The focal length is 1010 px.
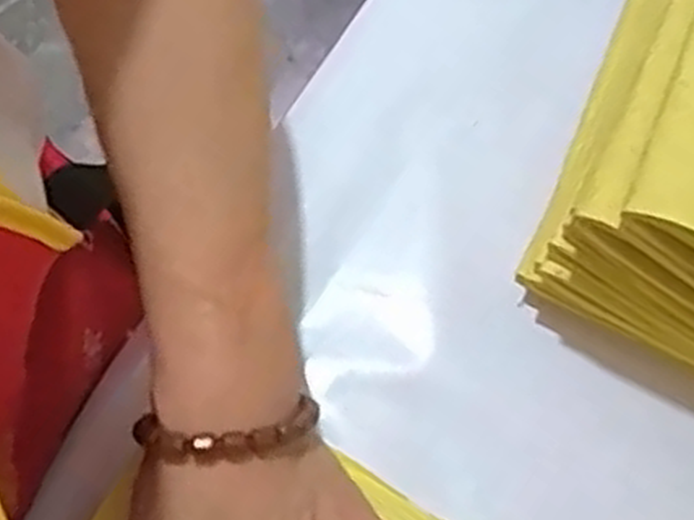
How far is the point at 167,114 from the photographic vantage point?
31.8cm

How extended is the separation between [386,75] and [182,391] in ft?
0.67

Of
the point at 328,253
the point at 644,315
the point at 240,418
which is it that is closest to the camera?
the point at 240,418

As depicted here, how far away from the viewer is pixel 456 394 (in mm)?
420

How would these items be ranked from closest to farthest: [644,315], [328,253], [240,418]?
1. [240,418]
2. [644,315]
3. [328,253]

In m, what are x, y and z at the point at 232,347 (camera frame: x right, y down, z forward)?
(-0.036, 0.027, 0.317)

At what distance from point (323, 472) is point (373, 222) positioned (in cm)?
13.2

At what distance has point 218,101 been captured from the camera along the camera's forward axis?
326 millimetres

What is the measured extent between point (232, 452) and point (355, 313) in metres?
0.12

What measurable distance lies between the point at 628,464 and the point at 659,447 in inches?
0.56

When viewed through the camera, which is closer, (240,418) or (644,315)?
(240,418)

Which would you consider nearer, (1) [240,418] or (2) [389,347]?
(1) [240,418]

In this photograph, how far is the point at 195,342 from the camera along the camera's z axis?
0.32 m

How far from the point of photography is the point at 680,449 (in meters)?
0.41

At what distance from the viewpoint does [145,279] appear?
32.0cm

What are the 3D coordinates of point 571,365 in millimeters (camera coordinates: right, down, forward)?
(92, 43, 425)

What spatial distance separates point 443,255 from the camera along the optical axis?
0.44 m

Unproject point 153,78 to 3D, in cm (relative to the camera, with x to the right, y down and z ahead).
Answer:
(-6.2, -5.8, 31.5)

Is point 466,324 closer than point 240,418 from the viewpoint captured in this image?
No

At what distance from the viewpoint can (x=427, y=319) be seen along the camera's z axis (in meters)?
0.43

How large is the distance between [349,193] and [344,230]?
1.7cm

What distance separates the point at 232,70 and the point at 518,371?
0.594ft

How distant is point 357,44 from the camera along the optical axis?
460mm
